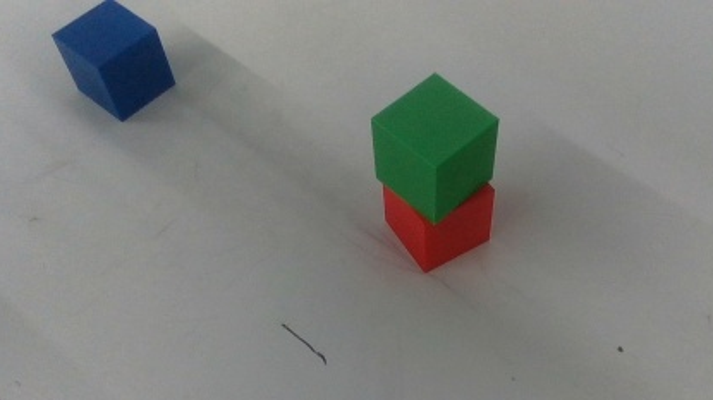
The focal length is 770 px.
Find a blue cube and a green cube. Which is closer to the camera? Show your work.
Blue cube: at (107, 43), depth ≈ 51.1 cm
Green cube: at (435, 131), depth ≈ 40.8 cm
Compare the depths: 40.8 < 51.1
Closer to the camera: green cube
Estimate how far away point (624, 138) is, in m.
0.542
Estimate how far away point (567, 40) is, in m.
0.593
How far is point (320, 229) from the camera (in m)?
0.498
